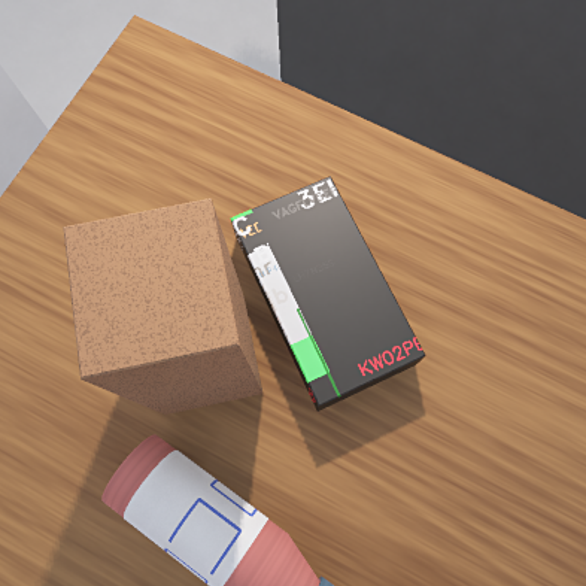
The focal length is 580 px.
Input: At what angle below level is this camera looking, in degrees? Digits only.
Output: 73
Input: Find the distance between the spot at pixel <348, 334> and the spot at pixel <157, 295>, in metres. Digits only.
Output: 0.138
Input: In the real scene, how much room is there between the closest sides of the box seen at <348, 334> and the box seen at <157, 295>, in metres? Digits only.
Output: 0.012
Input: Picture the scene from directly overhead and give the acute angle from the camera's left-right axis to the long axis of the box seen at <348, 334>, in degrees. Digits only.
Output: 65
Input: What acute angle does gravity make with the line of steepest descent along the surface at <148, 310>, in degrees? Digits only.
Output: 90
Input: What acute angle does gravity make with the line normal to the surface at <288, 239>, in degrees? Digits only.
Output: 0
